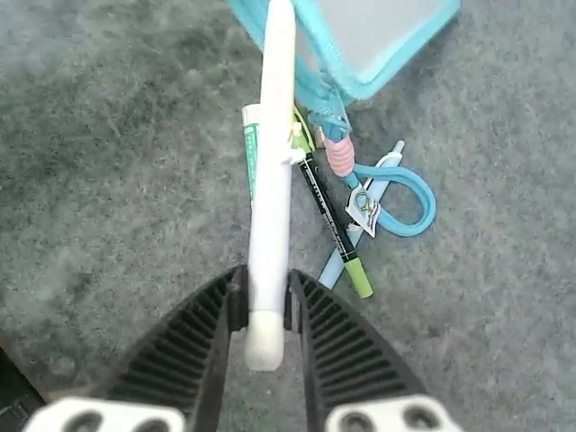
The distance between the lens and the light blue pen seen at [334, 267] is 0.265 m.
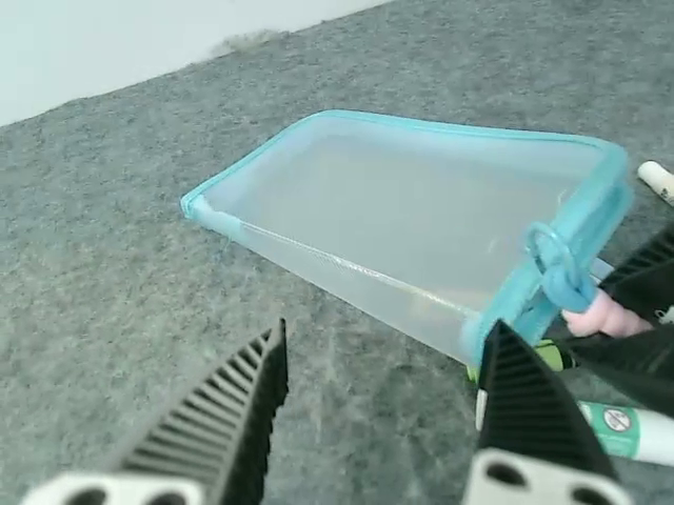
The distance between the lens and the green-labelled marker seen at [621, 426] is 0.190 m.
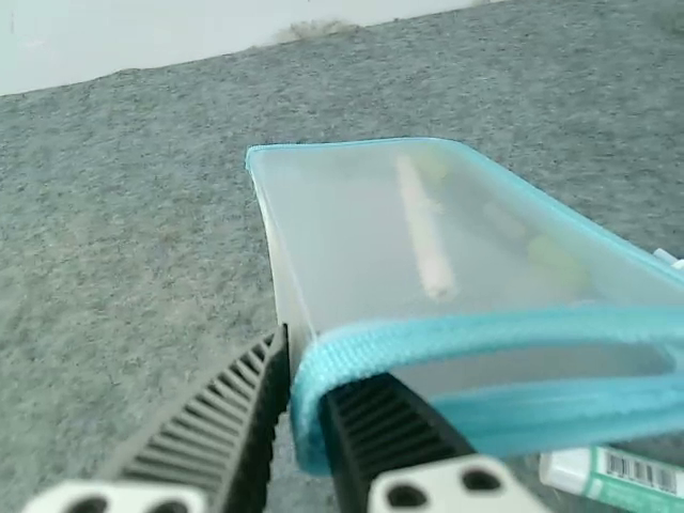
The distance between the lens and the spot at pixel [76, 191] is 0.292 m.
